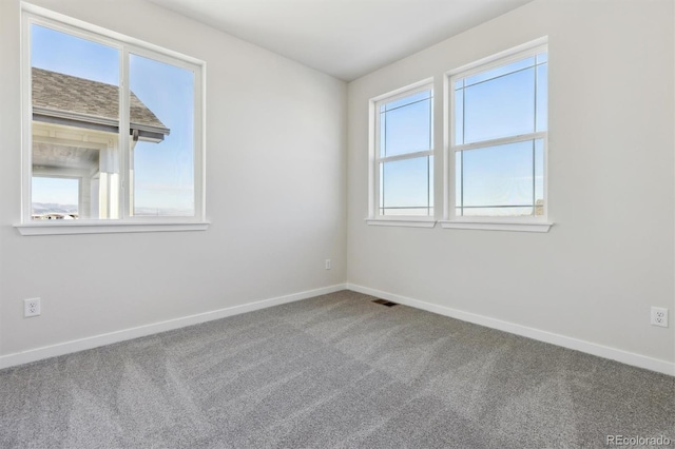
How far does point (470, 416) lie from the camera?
5.34 ft

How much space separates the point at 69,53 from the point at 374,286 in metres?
3.53

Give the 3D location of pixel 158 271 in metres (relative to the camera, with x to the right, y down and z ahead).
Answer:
(-1.52, 0.40, 2.77)

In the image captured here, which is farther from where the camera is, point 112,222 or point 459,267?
point 459,267

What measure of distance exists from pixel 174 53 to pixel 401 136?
2.40m

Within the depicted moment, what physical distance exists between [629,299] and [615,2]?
2029 millimetres

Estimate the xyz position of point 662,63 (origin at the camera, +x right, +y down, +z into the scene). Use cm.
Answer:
(206, -102, 206)

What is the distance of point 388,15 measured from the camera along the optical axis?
9.12 feet

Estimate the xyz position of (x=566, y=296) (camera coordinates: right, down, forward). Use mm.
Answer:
(1747, 550, 2482)

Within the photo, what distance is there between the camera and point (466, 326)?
9.64 ft

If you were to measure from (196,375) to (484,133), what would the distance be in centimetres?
306

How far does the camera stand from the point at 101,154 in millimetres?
2553

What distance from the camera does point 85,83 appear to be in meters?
2.48

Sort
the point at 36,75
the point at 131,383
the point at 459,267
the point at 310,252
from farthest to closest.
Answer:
the point at 310,252 → the point at 459,267 → the point at 36,75 → the point at 131,383

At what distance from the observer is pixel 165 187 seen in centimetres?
285

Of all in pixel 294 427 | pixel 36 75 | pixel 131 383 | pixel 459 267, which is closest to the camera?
pixel 294 427

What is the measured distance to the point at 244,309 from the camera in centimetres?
329

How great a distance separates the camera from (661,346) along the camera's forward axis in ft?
6.88

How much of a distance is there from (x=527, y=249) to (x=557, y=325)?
61cm

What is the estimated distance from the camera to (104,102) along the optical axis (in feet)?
8.38

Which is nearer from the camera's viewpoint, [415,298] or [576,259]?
[576,259]

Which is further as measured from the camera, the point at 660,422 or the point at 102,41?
the point at 102,41

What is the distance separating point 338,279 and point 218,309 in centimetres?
158
